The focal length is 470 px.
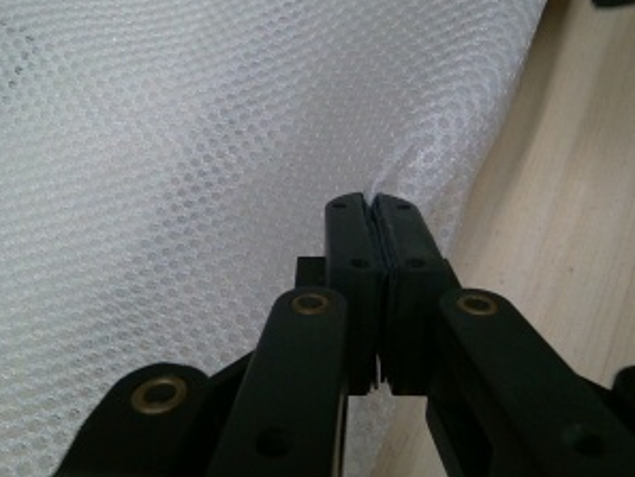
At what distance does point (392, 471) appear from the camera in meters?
0.12

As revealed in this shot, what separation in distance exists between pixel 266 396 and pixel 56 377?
3.43 inches

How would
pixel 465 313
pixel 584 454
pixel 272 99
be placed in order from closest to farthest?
pixel 584 454, pixel 465 313, pixel 272 99

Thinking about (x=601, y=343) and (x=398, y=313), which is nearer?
(x=398, y=313)

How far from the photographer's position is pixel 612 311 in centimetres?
13.2

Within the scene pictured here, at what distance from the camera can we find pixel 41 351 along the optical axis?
0.403ft

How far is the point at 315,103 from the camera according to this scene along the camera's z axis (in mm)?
148

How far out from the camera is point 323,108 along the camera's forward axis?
5.75 inches

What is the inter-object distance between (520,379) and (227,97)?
0.420 feet

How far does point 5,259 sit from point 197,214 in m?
0.06

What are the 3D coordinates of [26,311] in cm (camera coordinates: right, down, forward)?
(-7.9, 2.0, 12.9)

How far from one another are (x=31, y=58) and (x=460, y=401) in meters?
0.17

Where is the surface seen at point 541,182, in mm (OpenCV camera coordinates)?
(71, -18, 143)

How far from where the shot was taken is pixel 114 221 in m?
0.14

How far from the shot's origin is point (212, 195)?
139mm

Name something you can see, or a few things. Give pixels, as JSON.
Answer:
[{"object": "mesh cloth", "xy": [148, 170]}]

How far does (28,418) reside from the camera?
0.11 m
